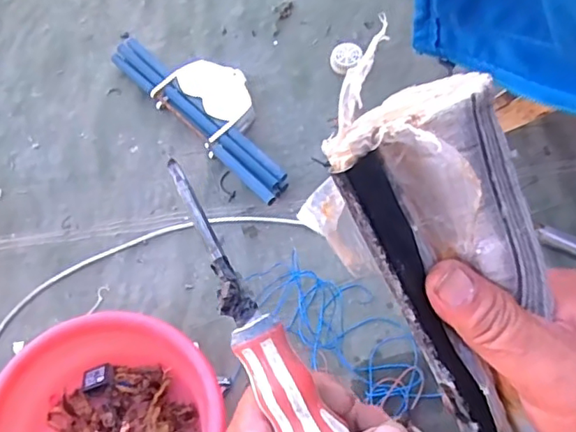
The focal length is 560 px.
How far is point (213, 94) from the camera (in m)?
0.851
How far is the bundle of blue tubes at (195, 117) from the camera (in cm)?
86.9
